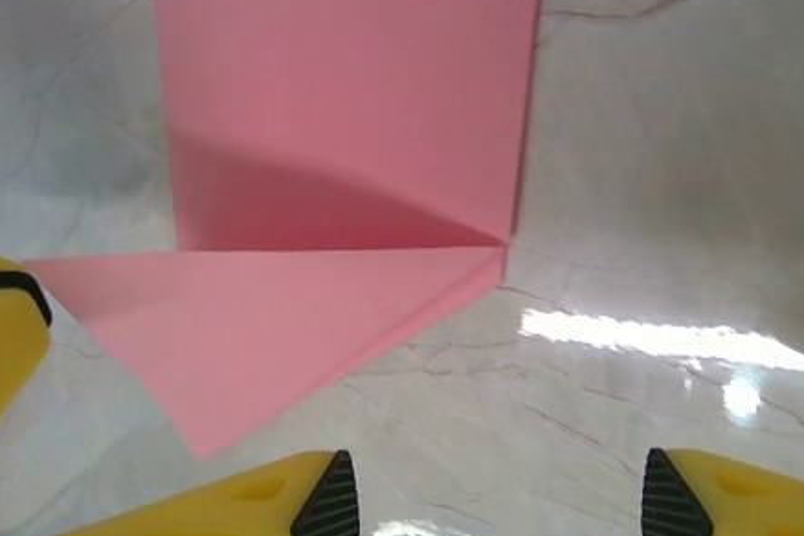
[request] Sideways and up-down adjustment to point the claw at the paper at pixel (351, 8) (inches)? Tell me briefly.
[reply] 1.1 inches left and 1.9 inches up in the gripper's frame.
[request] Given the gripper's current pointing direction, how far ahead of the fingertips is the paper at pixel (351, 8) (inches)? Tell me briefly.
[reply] Approximately 2.8 inches.
